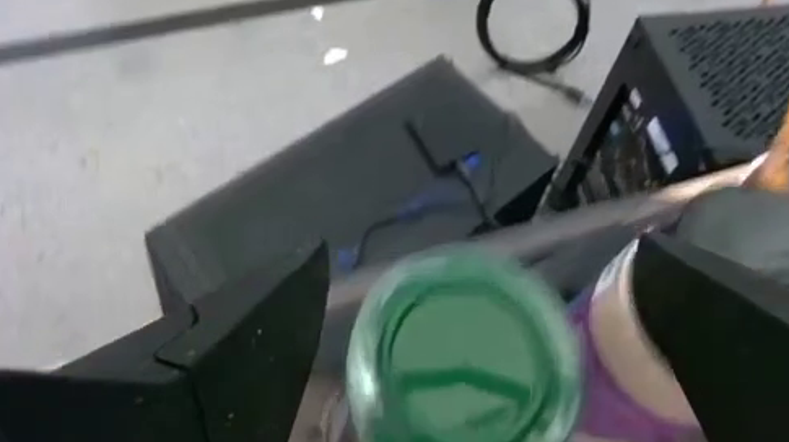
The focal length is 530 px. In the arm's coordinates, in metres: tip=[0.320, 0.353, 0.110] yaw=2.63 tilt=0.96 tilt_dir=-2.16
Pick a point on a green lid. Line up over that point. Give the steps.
Green lid: at (461, 348)
Spot straight below the gripper: (479, 251)
Error right in the picture ≈ -0.005 m
Error up in the picture ≈ -0.020 m
Picture right, in the arm's axes = (cos(yaw), sin(yaw)) = (cos(2.63), sin(2.63)) = (-0.872, 0.490)
Picture up, in the arm's axes = (-sin(yaw), cos(yaw)) = (-0.490, -0.872)
Move = error right × picture right + error up × picture up = -0.005 × (-0.872, 0.490) + (-0.020) × (-0.490, -0.872) = (0.014, 0.015) m
New position = tip + move = (0.320, 0.353) + (0.014, 0.015) = (0.334, 0.368) m
Distance to move = √(0.014² + 0.015²) = 0.021 m
Lined up before moving (within 0.02 m)? 0.021 ≥ 0.02, so no
